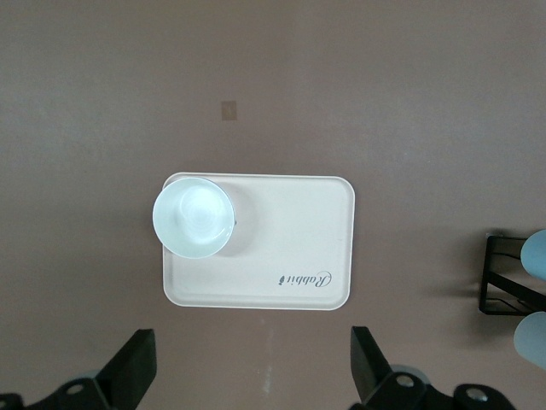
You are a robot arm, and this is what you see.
Prompt: Left or right of the claw is the tray near (285,258)?
Response: right

Prompt: Test item: indicate whether the white bowl near (194,213) is located left or right of the gripper.
Response: left

Prompt: What's the remaining forward stroke to the tray near (285,258) in metres?
Response: roughly 0.375 m

Prompt: Give the along-axis distance from the fingertip plane to the white bowl near (194,213). Measure in metres.
Response: roughly 0.357 m

